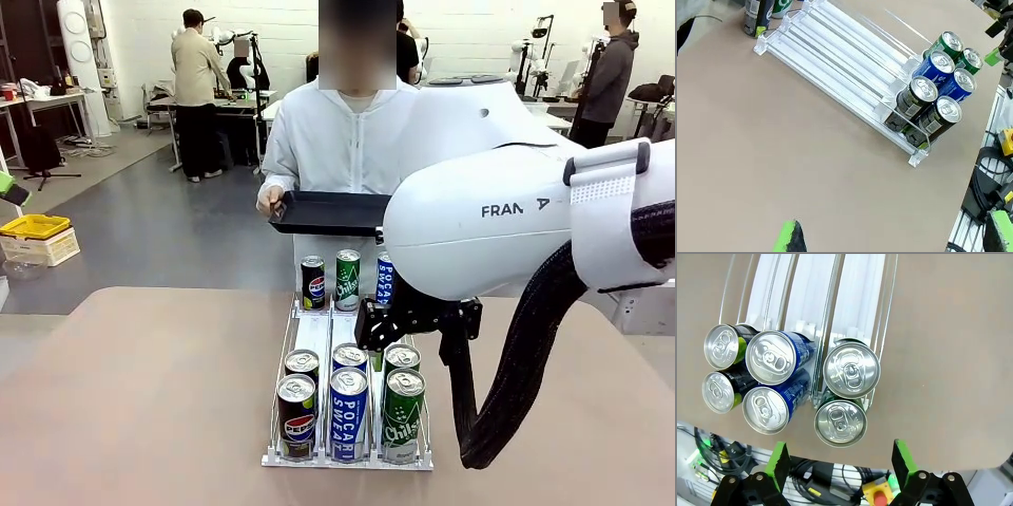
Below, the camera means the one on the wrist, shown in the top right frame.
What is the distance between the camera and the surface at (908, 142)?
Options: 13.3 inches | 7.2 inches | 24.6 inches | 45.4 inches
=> 24.6 inches
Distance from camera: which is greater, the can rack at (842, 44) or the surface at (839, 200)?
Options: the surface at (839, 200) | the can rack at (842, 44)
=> the can rack at (842, 44)
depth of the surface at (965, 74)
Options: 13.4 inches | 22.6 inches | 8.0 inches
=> 22.6 inches
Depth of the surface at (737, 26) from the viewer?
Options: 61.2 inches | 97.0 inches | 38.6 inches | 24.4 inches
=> 24.4 inches
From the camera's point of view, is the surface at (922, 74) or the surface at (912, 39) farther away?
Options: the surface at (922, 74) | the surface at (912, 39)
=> the surface at (912, 39)
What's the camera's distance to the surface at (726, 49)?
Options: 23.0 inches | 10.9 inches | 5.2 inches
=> 23.0 inches
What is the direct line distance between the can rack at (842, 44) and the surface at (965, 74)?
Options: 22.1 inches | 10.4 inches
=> 10.4 inches
